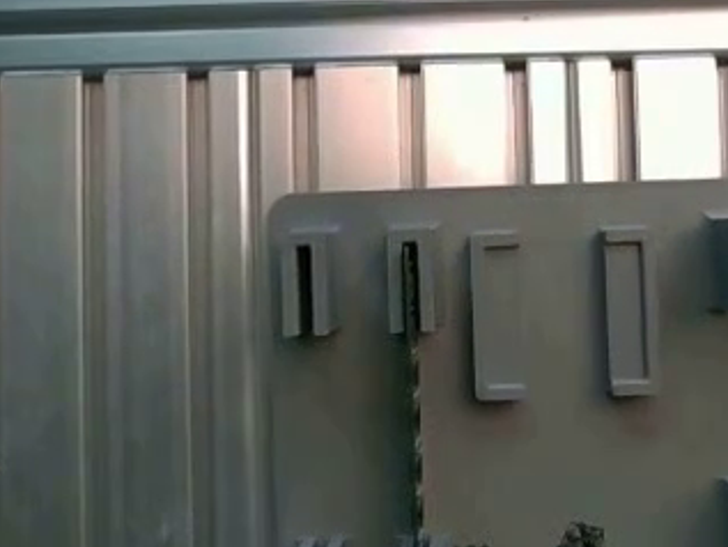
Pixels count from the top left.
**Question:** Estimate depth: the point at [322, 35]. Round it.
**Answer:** It's 13 in away.

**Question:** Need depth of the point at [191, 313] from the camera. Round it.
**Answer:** The depth is 14 in.

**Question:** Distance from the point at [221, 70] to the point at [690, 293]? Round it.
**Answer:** Somewhere around 8 in.

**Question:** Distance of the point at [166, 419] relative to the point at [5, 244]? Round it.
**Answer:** Looks like 3 in.

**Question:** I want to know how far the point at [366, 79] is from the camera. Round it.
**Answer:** 13 in from the camera.

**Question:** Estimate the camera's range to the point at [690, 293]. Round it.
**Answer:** Depth: 13 in.

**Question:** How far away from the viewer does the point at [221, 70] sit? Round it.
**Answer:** It's about 13 in away.

